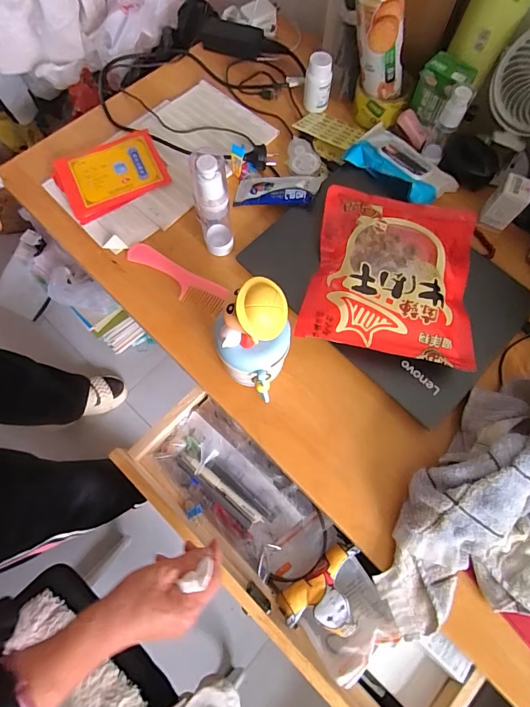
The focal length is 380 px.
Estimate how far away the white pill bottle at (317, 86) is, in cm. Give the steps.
Opposite edges: (322, 51), (313, 113)
Real size ≈ 10.1 cm
Size in the image = √((322 − 313)² + (113 − 51)²) = 63 px
Distance = focal length × real size ÷ size in the image = 380 × 10.1 ÷ 63 = 60.9 cm
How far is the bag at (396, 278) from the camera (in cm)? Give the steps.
Opposite edges: (295, 325), (475, 362)
Real size ≈ 24.3 cm
Size in the image = √((475 − 295)² + (362 − 325)²) = 184 px
Distance = focal length × real size ÷ size in the image = 380 × 24.3 ÷ 184 = 50.2 cm
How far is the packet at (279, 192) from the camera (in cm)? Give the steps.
Opposite edges: (236, 189), (318, 189)
Real size ≈ 12.2 cm
Size in the image = 318 − 236 = 82 px
Distance = focal length × real size ÷ size in the image = 380 × 12.2 ÷ 82 = 56.5 cm
